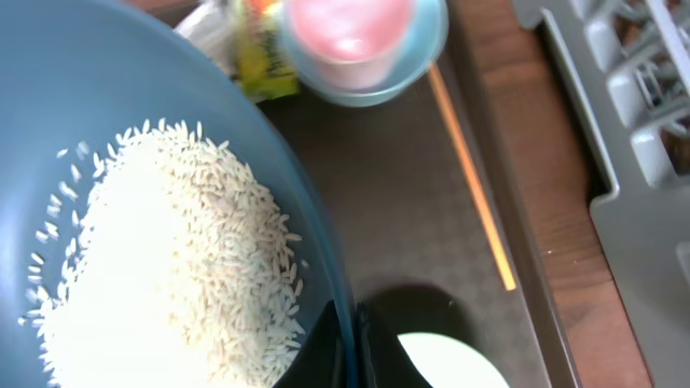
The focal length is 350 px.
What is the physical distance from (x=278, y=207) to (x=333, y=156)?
0.521 ft

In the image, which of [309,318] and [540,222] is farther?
[540,222]

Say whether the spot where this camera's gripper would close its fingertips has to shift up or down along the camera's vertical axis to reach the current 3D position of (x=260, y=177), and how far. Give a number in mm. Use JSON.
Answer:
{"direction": "up", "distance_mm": 40}

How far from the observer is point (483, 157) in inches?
10.82

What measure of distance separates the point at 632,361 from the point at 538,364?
0.226ft

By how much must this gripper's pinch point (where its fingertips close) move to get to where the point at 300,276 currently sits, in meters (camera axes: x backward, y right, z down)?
(-0.027, -0.016, -0.005)

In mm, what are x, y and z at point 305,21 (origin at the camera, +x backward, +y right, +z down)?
(-210, -26, -105)

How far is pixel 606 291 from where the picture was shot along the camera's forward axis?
0.260 metres

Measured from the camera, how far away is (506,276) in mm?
260

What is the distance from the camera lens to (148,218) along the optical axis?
0.462 feet

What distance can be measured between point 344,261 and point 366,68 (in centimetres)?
13.8

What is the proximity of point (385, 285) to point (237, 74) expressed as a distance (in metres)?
0.197

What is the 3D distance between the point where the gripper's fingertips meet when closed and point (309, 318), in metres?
0.029

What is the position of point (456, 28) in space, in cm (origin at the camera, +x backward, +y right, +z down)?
(-29.7, 9.2, -14.2)

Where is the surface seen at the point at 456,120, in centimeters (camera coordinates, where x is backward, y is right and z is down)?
(-27.9, 8.6, -6.0)

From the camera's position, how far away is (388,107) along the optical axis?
0.284 meters

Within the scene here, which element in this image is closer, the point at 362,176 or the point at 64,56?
the point at 64,56

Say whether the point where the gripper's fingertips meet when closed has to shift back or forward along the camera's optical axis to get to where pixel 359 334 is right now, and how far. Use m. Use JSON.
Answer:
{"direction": "back", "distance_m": 0.020}

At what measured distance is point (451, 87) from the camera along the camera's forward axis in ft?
0.932

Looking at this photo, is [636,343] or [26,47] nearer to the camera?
[26,47]

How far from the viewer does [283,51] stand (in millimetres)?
289

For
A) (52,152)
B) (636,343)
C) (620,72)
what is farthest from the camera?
(636,343)

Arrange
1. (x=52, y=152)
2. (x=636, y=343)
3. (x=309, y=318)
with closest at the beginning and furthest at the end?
(x=309, y=318)
(x=52, y=152)
(x=636, y=343)

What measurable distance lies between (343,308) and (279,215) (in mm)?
53

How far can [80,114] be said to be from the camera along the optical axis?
142 millimetres

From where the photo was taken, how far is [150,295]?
0.142 m

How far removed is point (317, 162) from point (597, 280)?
0.231 meters
